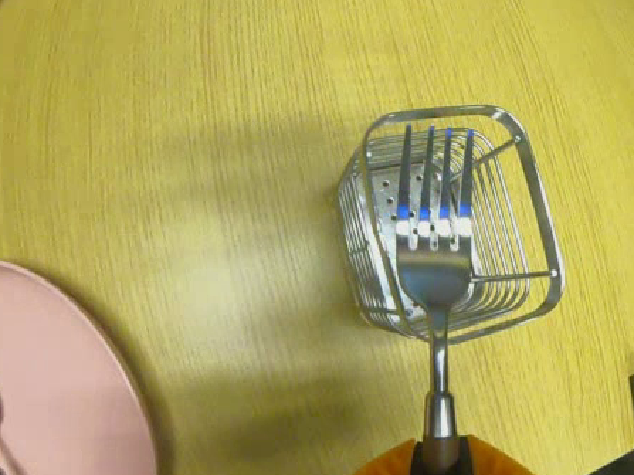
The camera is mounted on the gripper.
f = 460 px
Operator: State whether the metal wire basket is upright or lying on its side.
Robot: Upright
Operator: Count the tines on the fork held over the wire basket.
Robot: Four
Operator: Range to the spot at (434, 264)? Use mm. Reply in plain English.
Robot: Somewhere near 139mm.
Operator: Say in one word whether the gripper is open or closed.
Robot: Closed
